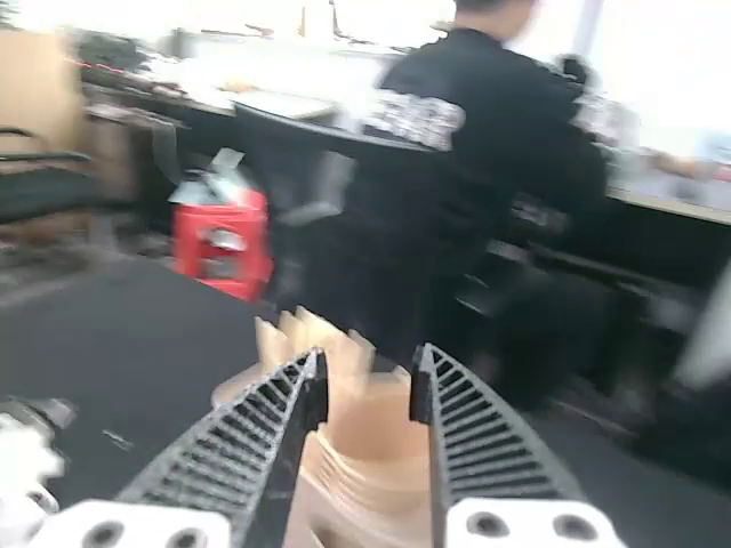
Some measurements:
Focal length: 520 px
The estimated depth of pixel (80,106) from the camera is 196 cm.
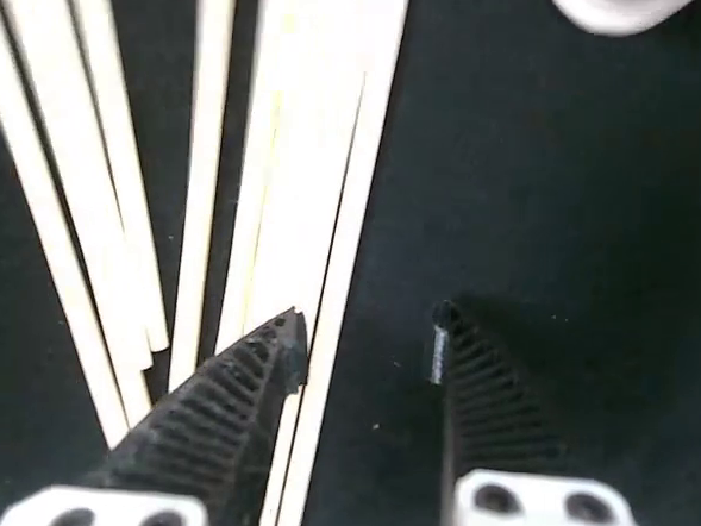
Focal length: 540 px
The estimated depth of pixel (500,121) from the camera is 13 cm.
